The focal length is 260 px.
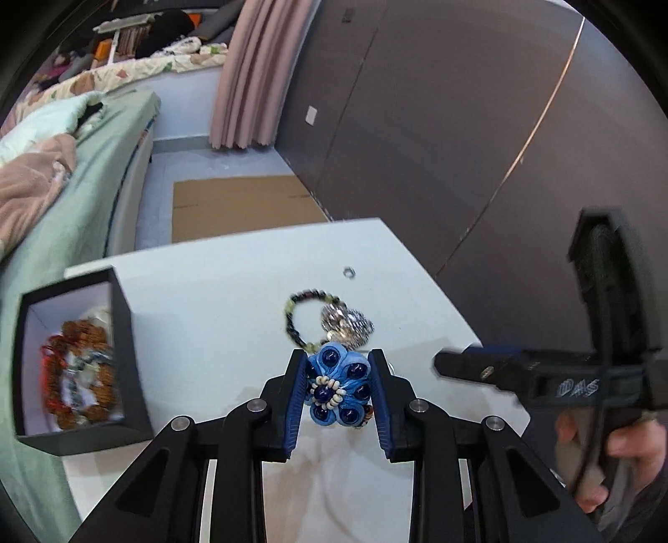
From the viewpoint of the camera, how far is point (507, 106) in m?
0.40

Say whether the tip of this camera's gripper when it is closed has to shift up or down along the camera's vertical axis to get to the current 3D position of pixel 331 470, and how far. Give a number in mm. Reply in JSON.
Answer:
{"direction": "down", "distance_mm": 96}

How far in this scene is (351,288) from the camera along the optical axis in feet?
0.91

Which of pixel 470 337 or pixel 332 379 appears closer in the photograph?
pixel 332 379

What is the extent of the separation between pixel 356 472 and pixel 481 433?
136 mm

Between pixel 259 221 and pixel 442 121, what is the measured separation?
30.42 inches

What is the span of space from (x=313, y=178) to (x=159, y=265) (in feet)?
3.63

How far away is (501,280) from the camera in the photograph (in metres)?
0.54

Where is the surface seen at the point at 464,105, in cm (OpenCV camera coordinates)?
(34.6, -49.8, 49.1)

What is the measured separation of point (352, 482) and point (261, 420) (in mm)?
134

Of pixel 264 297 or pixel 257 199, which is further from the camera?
pixel 257 199

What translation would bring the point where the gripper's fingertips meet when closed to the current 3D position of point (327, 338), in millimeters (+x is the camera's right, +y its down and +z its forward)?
(-7, 7, 92)

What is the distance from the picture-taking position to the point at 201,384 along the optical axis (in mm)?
165

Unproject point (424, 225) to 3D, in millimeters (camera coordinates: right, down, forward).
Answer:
(265, -195, 719)

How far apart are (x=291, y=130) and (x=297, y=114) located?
0.383 feet

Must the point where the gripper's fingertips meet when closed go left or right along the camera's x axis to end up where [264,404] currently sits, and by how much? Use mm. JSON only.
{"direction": "left", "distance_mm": 23}

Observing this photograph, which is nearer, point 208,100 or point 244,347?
point 244,347

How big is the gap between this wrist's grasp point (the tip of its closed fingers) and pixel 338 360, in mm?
22

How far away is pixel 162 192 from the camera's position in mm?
937

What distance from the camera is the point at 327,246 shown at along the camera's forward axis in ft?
1.01

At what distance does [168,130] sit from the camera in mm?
1082

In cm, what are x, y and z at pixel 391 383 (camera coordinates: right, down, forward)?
(2.0, 3.4, 8.9)

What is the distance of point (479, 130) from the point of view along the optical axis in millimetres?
488

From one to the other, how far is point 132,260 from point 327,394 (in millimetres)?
244

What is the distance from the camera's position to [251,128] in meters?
1.26

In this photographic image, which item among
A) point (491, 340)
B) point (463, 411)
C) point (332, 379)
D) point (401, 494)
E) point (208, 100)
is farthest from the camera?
point (208, 100)

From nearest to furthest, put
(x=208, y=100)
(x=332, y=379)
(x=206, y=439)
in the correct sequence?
(x=206, y=439) → (x=332, y=379) → (x=208, y=100)
